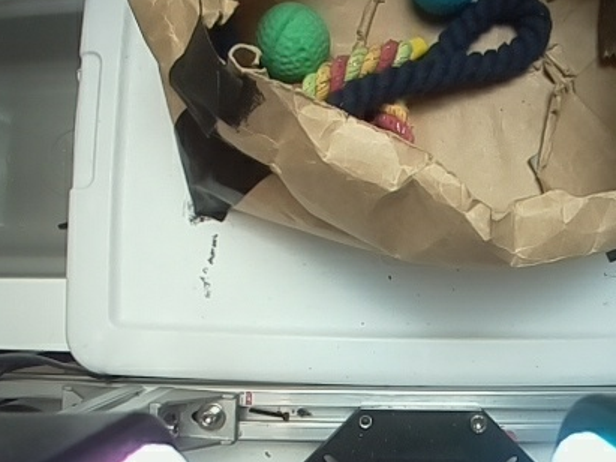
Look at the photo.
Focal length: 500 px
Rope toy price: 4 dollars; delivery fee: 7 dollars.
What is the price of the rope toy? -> 4 dollars
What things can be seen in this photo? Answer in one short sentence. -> A crumpled brown paper bag holding a green ball, a blue ball and some rope sits on a white plastic surface, with metal rails and gripper parts near the bottom.
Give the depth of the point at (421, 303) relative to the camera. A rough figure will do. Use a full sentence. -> The z-distance from the camera to the point at (421, 303) is 277 mm.
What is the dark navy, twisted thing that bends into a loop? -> A thick rope
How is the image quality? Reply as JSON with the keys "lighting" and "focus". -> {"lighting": "bright enough to see clearly", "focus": "slightly soft"}
